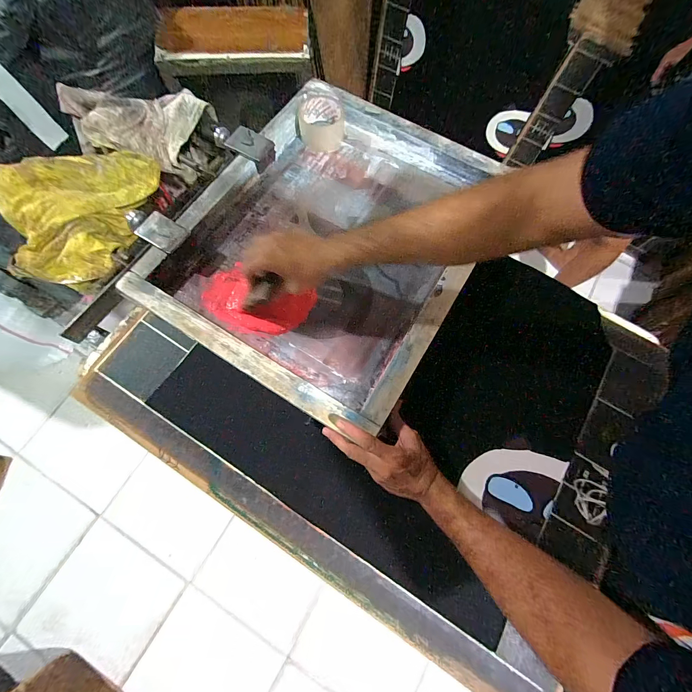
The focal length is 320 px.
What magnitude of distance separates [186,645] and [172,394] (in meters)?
1.093

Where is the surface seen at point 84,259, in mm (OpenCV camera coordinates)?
(-436, -144, 529)

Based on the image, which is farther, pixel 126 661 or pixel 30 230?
pixel 126 661

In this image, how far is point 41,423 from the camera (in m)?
1.232

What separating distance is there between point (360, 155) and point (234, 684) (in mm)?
1588

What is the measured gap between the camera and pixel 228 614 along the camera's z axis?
1.079 meters

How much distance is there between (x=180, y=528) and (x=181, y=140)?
1.239 m

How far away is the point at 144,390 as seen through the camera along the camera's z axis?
0.496m

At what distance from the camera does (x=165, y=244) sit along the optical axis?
515 mm

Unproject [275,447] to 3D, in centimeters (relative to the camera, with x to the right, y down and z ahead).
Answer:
(-11.0, 16.0, 49.9)

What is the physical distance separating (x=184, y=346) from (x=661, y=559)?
74.9 cm

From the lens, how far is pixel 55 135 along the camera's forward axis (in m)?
0.875

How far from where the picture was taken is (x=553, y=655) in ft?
0.872

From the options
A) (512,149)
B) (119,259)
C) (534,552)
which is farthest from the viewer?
(512,149)

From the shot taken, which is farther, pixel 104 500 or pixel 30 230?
pixel 104 500

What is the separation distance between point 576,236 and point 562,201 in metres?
0.043

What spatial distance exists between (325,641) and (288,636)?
132 millimetres

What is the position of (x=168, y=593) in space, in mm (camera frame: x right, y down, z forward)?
(-603, 841, 1079)

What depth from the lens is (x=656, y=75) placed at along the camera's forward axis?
0.853 metres

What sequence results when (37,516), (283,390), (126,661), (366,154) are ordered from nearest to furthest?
(283,390), (366,154), (126,661), (37,516)

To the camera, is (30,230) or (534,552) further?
(30,230)

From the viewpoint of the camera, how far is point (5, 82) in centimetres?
76.0

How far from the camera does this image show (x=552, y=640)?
0.878ft
